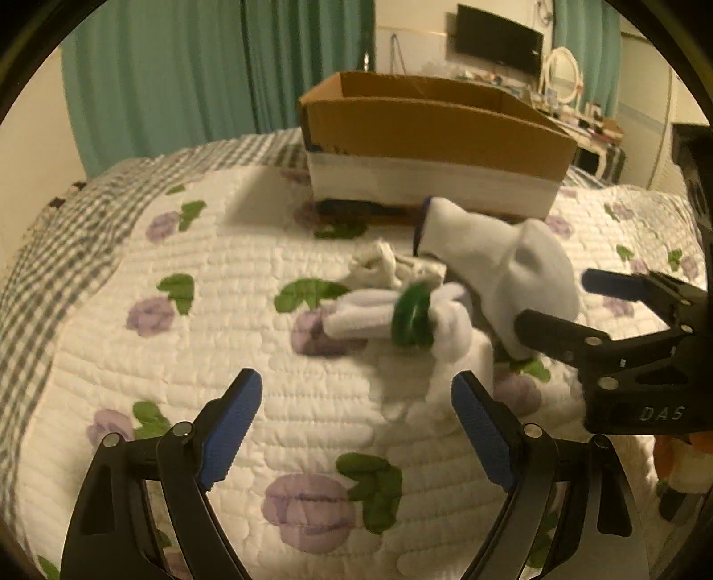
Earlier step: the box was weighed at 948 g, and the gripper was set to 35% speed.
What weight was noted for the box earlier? 948 g
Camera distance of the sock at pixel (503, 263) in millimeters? 134 millimeters.
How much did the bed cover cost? I can't tell what it cost from a photo.
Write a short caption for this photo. Robot grippers over a floral quilt
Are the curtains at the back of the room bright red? No, they're teal green.
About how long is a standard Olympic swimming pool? An Olympic swimming pool is 50 metres long.
